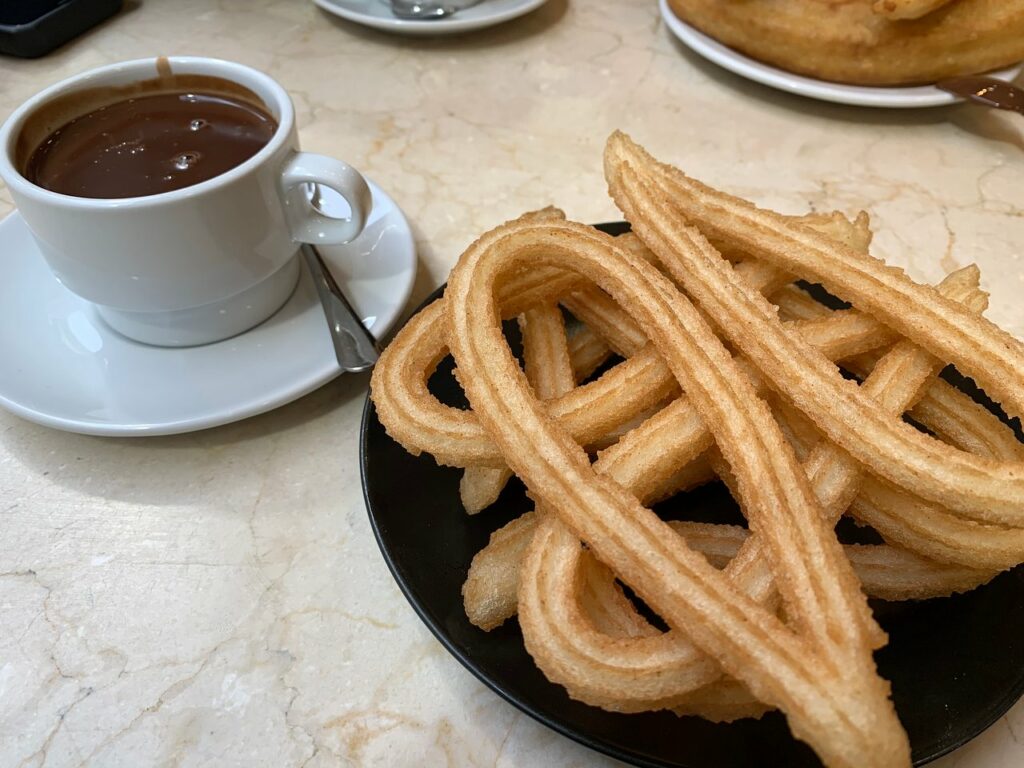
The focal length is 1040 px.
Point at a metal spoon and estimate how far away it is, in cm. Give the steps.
Location: (341, 318)
Endpoints: (305, 244), (366, 370)
Size in pixels = sqrt((366 - 305)^2 + (370 - 244)^2) = 140 px
Actual size: about 4.4 cm
Distance from the camera = focal length * actual size / size in pixels = 1040 * 4.4 / 140 = 32.7 cm
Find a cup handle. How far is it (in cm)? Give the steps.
Location: (305, 210)
Endpoints: (292, 155), (352, 240)
Size in pixels = sqrt((352 - 292)^2 + (240 - 155)^2) = 104 px
Actual size: about 3.2 cm
Distance from the camera = focal length * actual size / size in pixels = 1040 * 3.2 / 104 = 32.0 cm
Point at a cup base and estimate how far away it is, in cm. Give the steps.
Location: (208, 314)
Endpoints: (122, 335), (294, 290)
Size in pixels = sqrt((294 - 122)^2 + (335 - 290)^2) = 178 px
Actual size: about 5.7 cm
Distance from the camera = focal length * actual size / size in pixels = 1040 * 5.7 / 178 = 33.3 cm
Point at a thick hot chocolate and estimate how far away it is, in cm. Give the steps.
Location: (150, 144)
Endpoints: (25, 169), (274, 122)
Size in pixels = sqrt((274 - 25)^2 + (169 - 122)^2) = 253 px
Actual size: about 7.9 cm
Distance from the camera = focal length * actual size / size in pixels = 1040 * 7.9 / 253 = 32.5 cm
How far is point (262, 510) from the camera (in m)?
0.312
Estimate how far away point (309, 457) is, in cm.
32.6
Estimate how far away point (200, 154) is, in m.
0.318
